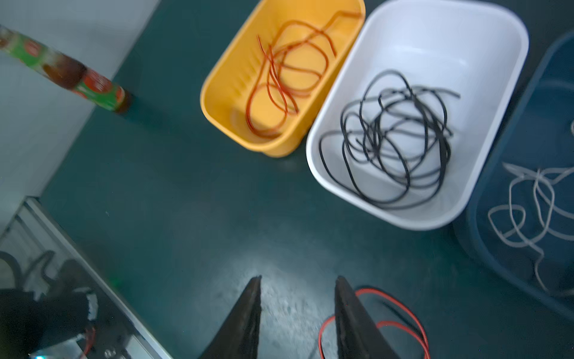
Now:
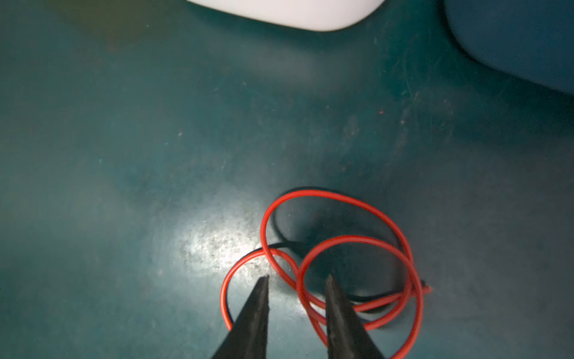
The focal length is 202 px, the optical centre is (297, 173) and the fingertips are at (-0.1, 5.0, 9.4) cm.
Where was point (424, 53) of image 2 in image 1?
[442, 240]
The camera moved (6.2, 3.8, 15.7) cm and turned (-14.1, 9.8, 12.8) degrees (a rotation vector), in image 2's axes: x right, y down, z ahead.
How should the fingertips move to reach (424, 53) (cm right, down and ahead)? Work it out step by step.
Same point in image 1: (442, 240)
Lens distortion: small, but non-square pixels can throw off triangulation
Depth ≈ 11.1 cm
Right of the camera ≈ 6.9 cm
Down from the camera ≈ -6.2 cm
Offset = (right, down, depth) − fingertips = (6.9, -6.2, 11.1) − (-0.1, 5.0, 9.4) = (7.0, -11.2, 1.7) cm
Between the fingers? no
